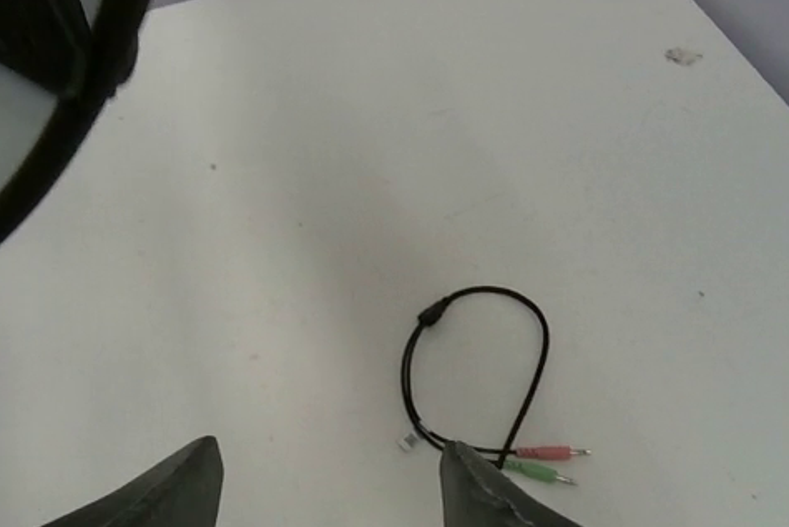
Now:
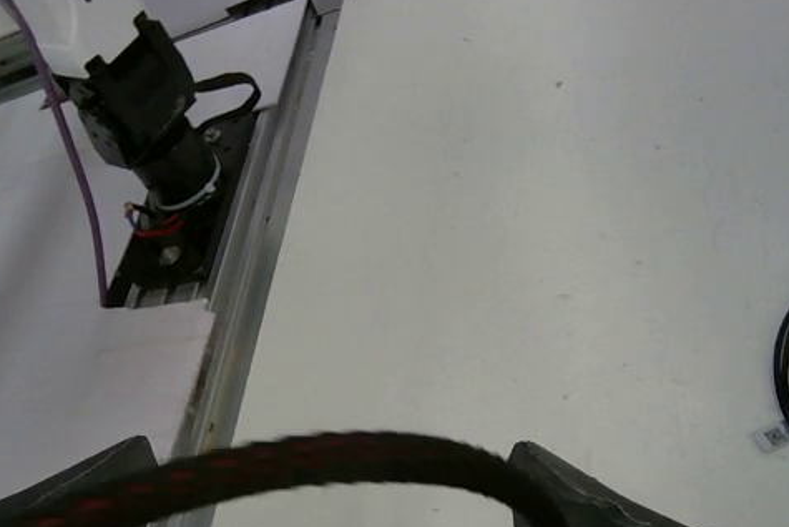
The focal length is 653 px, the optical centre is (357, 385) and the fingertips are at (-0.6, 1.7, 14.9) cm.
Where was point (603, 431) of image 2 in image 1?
[303, 460]
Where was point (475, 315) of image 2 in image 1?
[185, 380]
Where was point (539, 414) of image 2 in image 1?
[254, 456]
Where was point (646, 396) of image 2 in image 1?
[327, 427]
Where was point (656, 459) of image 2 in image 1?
[341, 473]
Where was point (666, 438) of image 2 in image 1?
[345, 455]
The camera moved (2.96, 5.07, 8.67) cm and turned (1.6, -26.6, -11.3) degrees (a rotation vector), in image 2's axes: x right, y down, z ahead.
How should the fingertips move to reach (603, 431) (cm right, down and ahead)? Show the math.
In image 1: (303, 460)
Lens distortion: small
Corrected for the turn = (303, 460) rotated by (-1.6, 26.6, 11.3) degrees = (600, 503)
Disparity in y = 503 − 431 = 72 px
Pixels from centre = 503 − 385 = 118 px
Depth = (focal length × move down − pixels from centre × move ahead) / disparity = (653 × 5.07 − 118 × 8.67) / 72 = (3310.71 − 1023.06) / 72 = 2287.65 / 72 = 31.8 cm
Right of the camera = (x − centre x) × depth / focal length = (603 − 357) × 31.8 / 653 = 12.0 cm
Down from the camera = (y − centre y) × depth / focal length = (431 − 385) × 31.8 / 653 = 2.2 cm
Offset = (right, down, depth) − fingertips = (12.0, 2.2, 31.8) − (-0.6, 1.7, 14.9) = (12.6, 0.5, 16.9) cm
If I closed now, would that point be between the fingertips? no
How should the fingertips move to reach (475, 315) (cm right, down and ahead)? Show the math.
In image 1: (185, 380)
Lens distortion: small
Corrected for the turn = (185, 380) rotated by (-1.6, 26.6, 11.3) degrees = (494, 395)
Disparity in y = 395 − 315 = 80 px
Pixels from centre = 395 − 385 = 10 px
Depth = (focal length × move down − pixels from centre × move ahead) / disparity = (653 × 5.07 − 10 × 8.67) / 80 = (3310.71 − 86.7) / 80 = 3224.01 / 80 = 40.3 cm
Right of the camera = (x − centre x) × depth / focal length = (475 − 357) × 40.3 / 653 = 7.3 cm
Down from the camera = (y − centre y) × depth / focal length = (315 − 385) × 40.3 / 653 = -4.3 cm
Offset = (right, down, depth) − fingertips = (7.3, -4.3, 40.3) − (-0.6, 1.7, 14.9) = (7.9, -6.0, 25.4) cm
If I closed now, would that point be between the fingertips? no
